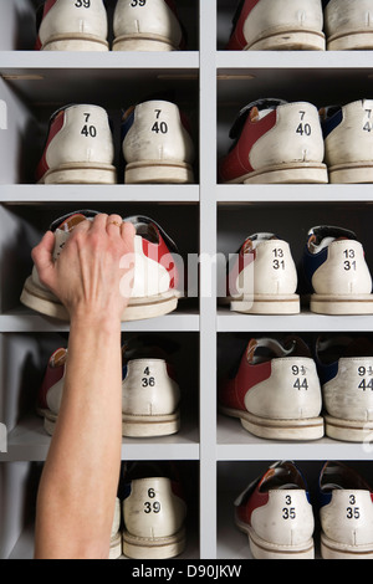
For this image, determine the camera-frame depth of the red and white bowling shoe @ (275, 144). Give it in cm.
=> 83.5
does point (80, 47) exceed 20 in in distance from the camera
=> yes
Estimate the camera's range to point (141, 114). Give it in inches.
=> 33.0
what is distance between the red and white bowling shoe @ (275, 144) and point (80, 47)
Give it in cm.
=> 23.9
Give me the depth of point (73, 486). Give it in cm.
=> 64.6
